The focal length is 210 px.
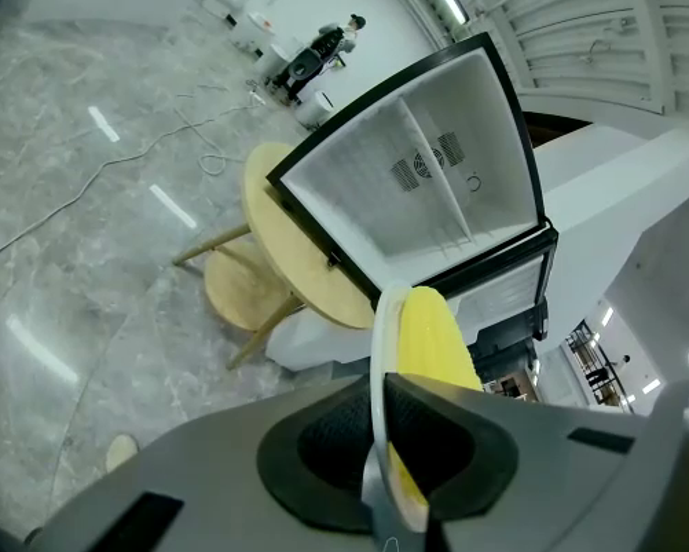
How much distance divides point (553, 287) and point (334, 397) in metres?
1.04

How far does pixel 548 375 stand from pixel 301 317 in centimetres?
562.5

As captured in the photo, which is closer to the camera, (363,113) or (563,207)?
(363,113)

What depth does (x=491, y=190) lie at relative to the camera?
19.10 inches

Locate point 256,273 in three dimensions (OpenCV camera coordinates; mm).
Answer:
(-366, -11, 848)

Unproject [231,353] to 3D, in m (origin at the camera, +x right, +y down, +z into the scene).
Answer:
(-0.523, 0.349, 0.888)

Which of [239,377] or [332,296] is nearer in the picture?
[332,296]

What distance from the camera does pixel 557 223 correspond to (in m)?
0.43

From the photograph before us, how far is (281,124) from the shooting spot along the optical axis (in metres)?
2.20

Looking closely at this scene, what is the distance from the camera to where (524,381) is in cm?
347.8

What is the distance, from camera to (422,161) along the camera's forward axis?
491 mm

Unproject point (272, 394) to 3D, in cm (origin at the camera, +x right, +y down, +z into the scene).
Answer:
(-36.8, 58.5, 95.2)

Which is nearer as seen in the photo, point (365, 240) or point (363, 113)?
point (363, 113)

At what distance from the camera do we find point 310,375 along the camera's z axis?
1.01m

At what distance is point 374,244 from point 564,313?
1333 mm

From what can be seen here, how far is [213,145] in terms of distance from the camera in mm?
1245

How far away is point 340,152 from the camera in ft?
1.68

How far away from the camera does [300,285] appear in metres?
0.38

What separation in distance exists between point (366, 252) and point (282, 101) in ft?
10.88

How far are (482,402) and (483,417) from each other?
1.1 centimetres

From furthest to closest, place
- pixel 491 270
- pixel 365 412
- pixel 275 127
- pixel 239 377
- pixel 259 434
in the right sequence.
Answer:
pixel 275 127, pixel 239 377, pixel 491 270, pixel 365 412, pixel 259 434

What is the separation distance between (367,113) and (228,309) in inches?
27.59

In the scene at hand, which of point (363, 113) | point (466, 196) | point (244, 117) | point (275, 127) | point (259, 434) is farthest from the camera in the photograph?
point (275, 127)
